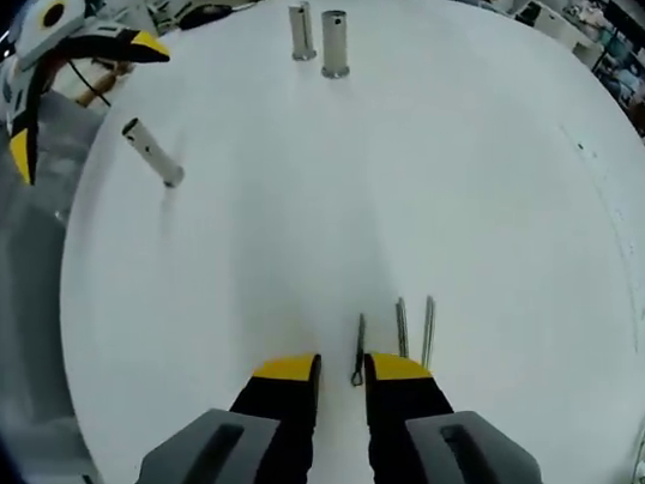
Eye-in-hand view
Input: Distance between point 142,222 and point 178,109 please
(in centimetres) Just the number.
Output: 12.4
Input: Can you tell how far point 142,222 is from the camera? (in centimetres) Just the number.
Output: 15.6
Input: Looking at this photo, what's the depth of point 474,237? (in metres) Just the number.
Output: 0.138
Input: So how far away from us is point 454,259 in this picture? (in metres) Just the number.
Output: 0.135
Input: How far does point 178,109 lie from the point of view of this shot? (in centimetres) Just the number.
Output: 19.8
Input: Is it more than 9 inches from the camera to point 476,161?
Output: no
